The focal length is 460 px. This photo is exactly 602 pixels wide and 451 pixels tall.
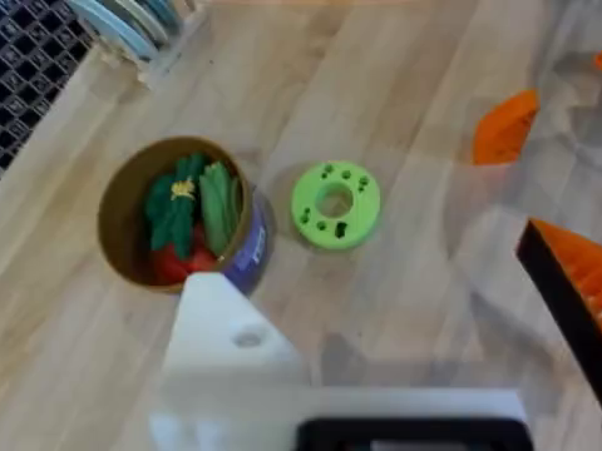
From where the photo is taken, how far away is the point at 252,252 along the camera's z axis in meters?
0.396

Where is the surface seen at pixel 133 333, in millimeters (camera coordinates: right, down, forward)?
(-168, 109, 461)

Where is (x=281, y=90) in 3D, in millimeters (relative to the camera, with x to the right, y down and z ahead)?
(-23, -163, 556)

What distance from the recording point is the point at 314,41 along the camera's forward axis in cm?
57.9

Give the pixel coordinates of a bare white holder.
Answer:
[222, 332]

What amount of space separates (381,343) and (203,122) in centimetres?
33.7

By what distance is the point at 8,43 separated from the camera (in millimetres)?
1311

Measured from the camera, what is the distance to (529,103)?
0.383 meters

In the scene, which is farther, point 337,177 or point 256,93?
point 256,93

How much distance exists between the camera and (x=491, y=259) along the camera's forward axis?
0.419m

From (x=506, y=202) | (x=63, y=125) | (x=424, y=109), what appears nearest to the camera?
(x=506, y=202)

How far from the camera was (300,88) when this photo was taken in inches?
21.74

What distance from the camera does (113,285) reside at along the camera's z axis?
19.28 inches

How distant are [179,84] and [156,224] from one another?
0.833ft

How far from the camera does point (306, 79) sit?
0.556 metres

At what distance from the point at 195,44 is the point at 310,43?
0.516 ft

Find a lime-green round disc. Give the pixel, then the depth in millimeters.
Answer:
(335,203), 460 millimeters

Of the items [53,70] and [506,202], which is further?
[53,70]

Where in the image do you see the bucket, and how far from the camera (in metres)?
(122, 251), 0.417 metres

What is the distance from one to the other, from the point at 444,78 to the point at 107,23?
1.238ft
